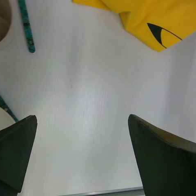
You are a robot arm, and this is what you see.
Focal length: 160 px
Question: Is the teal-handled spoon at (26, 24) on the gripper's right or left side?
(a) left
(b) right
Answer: a

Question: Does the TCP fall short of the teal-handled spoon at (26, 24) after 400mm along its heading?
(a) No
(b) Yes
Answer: a

